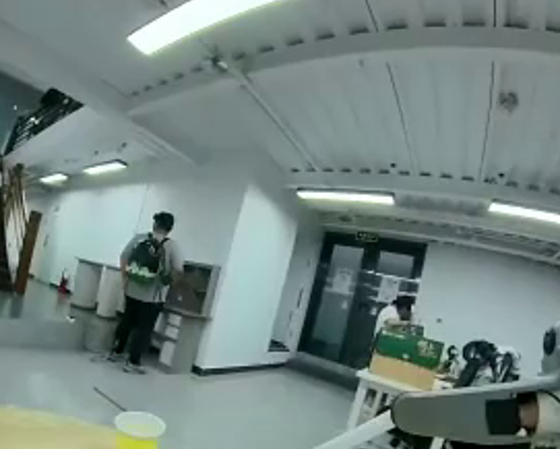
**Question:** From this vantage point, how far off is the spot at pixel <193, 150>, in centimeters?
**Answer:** Around 442.5 cm.

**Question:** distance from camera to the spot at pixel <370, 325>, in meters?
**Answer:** It's roughly 4.878 m from the lens.

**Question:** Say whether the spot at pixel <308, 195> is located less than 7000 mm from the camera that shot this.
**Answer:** yes

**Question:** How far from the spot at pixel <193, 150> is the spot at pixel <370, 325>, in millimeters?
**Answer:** That's roughly 3857 mm.

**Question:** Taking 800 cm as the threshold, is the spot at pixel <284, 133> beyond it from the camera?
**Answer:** no

